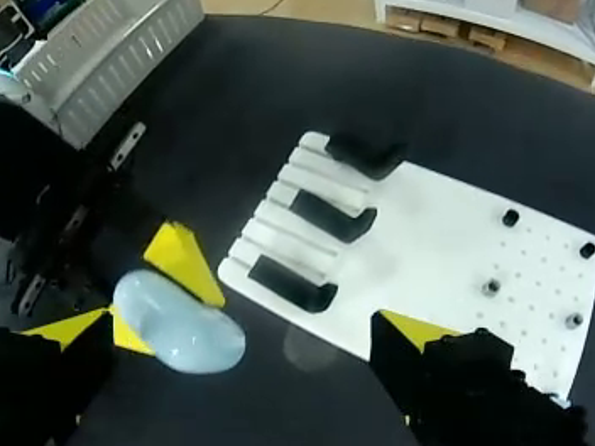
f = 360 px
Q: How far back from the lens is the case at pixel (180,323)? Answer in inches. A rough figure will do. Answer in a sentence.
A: The case at pixel (180,323) appears at a camera distance of 5 inches.
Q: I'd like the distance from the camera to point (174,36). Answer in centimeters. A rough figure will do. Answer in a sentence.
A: Seen from the camera, point (174,36) lies at a depth of 45 centimeters.
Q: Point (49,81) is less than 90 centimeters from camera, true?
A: Yes
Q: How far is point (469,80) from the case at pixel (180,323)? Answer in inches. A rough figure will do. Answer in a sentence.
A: A string stretched from point (469,80) to the case at pixel (180,323) would measure 14 inches.
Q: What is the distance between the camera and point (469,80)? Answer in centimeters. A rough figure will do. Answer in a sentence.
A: Point (469,80) lies at roughly 33 centimeters from the camera.
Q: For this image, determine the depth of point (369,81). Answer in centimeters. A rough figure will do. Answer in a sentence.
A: The distance between the lens and point (369,81) is 35 centimeters.
